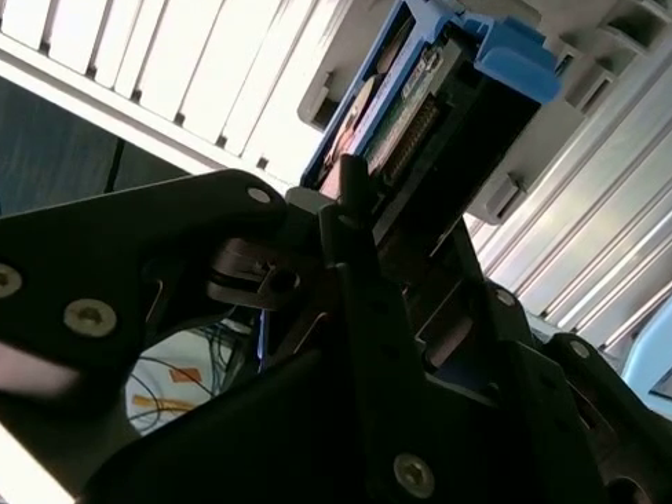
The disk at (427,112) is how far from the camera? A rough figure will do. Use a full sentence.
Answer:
Along the camera's viewing axis, the disk at (427,112) is 0.13 m out.
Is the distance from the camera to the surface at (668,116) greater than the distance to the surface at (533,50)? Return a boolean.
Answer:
true
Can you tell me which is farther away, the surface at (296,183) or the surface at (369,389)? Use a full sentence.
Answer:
Of the two, the surface at (296,183) and the surface at (369,389), the farther is the surface at (296,183).
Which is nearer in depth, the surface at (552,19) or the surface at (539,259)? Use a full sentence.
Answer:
Of the surface at (539,259) and the surface at (552,19), the one nearer the lens is the surface at (552,19).
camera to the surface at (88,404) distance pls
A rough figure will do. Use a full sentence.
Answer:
From the look of it, the surface at (88,404) is 0.07 m from the camera.
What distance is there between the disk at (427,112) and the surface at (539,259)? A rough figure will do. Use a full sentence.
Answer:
A string stretched from the disk at (427,112) to the surface at (539,259) would measure 0.42 m.
